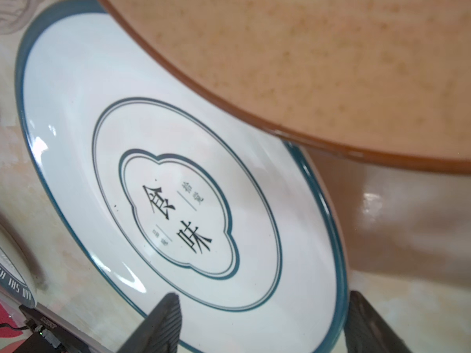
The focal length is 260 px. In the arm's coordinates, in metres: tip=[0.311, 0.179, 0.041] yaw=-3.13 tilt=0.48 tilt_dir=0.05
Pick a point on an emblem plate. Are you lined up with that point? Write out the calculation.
Emblem plate: pixel (185, 216)
Spot straight below the gripper: (279, 263)
Error right in the image ~ -0.053 m
Error up in the image ~ 0.003 m
Image right, in the arm's axes = (cos(yaw), sin(yaw)) = (cos(-3.13), sin(-3.13)) = (-1.000, -0.012)
Image up, in the arm's axes = (-sin(yaw), cos(yaw)) = (0.012, -1.000)
Move = error right * image right + error up * image up = -0.053 * (-1.000, -0.012) + 0.003 * (0.012, -1.000) = (0.053, -0.002) m
Target = tip + move = (0.311, 0.179) + (0.053, -0.002) = (0.364, 0.177) m
Distance to move = sqrt(0.053**2 + (-0.002)**2) = 0.053 m
Lined up (within 0.02 m)? 0.053 >= 0.02, so no
